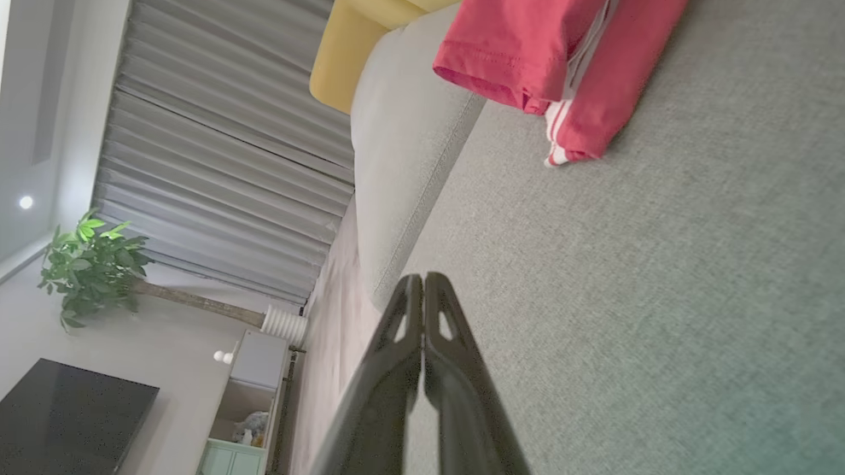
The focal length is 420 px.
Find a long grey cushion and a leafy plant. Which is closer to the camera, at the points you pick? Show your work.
Long grey cushion: at (708, 280), depth ≈ 13.4 cm
Leafy plant: at (94, 260), depth ≈ 291.4 cm
Compare the depths: 13.4 < 291.4
Closer to the camera: long grey cushion
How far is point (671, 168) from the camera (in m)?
0.160
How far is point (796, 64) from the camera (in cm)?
13.0
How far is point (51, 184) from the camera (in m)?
3.346
